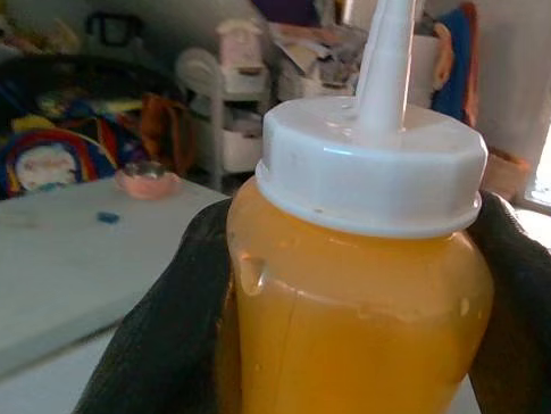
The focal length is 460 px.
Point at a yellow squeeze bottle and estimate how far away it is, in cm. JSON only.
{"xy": [365, 286], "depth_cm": 5.9}
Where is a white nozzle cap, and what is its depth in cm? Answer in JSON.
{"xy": [360, 165], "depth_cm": 5.7}
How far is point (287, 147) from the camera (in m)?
0.062
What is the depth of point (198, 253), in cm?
6.7
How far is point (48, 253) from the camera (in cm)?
88.9
